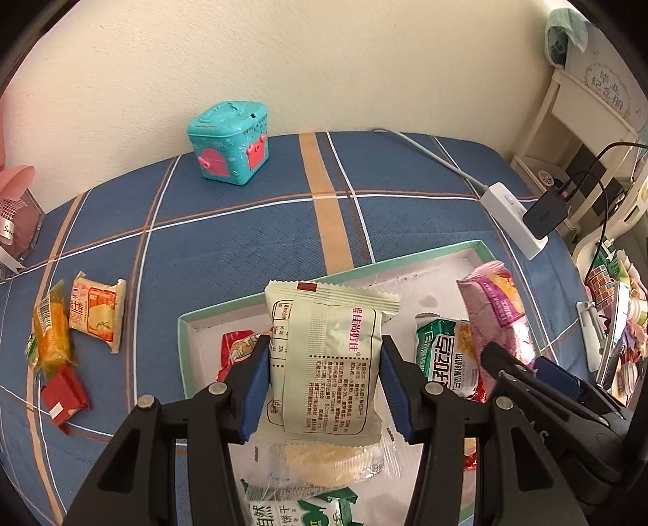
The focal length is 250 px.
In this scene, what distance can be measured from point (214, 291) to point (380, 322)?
0.158 meters

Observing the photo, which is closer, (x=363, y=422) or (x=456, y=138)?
(x=363, y=422)

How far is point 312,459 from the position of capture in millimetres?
119

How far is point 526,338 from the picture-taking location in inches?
4.76

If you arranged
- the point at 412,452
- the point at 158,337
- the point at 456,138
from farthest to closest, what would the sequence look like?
the point at 456,138
the point at 158,337
the point at 412,452

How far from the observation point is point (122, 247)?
0.224m

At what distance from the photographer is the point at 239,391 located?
0.075 meters

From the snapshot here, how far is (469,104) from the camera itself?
0.319 m

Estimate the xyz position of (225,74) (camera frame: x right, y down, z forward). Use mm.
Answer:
(-132, -276, 232)

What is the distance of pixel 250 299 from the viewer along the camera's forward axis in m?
0.180

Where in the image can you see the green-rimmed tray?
(324, 279)

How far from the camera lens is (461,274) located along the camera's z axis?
234 mm

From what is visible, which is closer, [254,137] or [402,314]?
[402,314]

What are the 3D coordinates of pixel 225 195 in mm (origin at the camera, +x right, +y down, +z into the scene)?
(-115, -97, 266)

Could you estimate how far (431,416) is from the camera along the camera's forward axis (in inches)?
2.57

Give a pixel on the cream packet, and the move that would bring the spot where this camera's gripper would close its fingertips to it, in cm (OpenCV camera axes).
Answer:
[324, 356], offset (0.1, -0.1, -2.7)

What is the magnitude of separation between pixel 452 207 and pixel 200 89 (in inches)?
14.90

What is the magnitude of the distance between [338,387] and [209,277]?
0.166m

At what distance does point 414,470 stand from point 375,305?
153 mm
